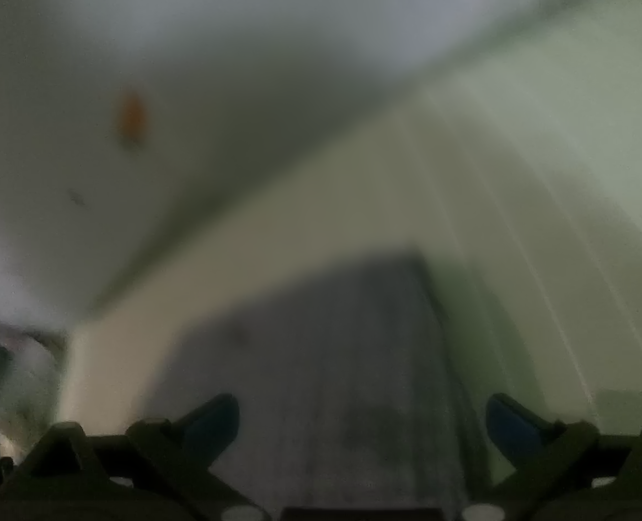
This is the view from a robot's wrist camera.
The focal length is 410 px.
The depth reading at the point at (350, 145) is 38.0 cm.
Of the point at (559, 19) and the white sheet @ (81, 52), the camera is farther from the point at (559, 19).
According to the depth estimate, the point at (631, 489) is 4.6 cm from the camera.
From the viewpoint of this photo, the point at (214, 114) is 33.8 cm away.
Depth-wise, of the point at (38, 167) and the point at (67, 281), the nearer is the point at (38, 167).
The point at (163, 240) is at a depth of 47.5 cm.
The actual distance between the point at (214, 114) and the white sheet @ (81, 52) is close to 13.5 cm.
